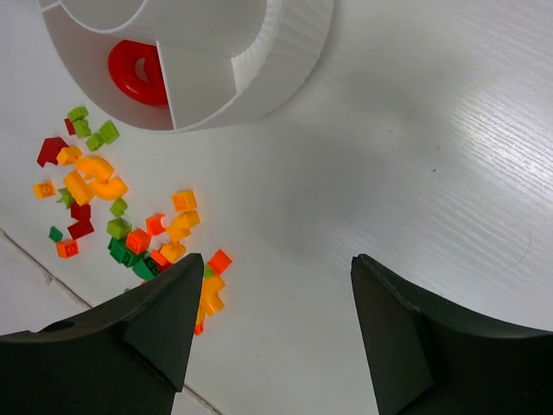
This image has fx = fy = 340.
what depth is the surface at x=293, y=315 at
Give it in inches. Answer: 11.4 inches
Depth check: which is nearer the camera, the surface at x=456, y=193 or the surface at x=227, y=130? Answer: The surface at x=456, y=193
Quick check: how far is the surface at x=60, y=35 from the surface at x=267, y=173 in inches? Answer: 6.0 inches
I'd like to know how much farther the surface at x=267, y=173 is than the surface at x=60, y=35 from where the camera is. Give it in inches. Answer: 2.9 inches
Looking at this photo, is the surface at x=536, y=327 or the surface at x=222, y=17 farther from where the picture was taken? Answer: The surface at x=536, y=327
